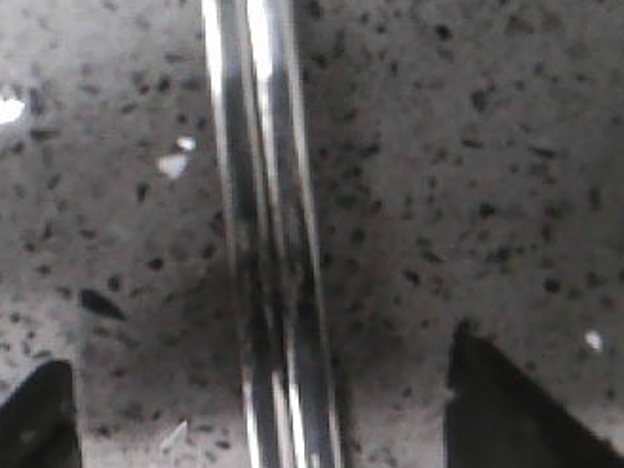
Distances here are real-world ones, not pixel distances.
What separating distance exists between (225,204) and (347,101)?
21 millimetres

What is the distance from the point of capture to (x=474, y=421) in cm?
10.4

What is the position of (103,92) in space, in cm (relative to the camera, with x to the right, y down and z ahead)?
(-2.6, -1.8, 11.5)

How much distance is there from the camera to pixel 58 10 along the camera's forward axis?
0.111 metres

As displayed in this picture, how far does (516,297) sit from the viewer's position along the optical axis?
0.131 metres

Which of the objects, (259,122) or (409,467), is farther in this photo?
(409,467)

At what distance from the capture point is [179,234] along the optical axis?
0.405 feet

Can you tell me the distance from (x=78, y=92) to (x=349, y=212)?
0.038 meters

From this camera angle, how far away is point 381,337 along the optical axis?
13.2 cm

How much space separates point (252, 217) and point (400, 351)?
0.095 ft

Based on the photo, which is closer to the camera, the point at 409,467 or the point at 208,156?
the point at 208,156

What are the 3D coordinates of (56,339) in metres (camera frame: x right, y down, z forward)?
(-0.035, 0.014, 0.128)

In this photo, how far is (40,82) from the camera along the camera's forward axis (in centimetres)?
11.4

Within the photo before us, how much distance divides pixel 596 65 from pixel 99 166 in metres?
0.064

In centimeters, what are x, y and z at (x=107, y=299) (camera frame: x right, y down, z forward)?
(-2.8, 0.9, 12.6)

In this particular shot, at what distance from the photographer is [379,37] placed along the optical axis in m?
0.116

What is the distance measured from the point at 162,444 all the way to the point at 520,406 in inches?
2.26

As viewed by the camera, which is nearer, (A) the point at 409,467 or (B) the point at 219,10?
(B) the point at 219,10

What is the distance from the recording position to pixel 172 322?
128 mm

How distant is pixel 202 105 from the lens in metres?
0.117

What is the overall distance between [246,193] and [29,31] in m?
0.034
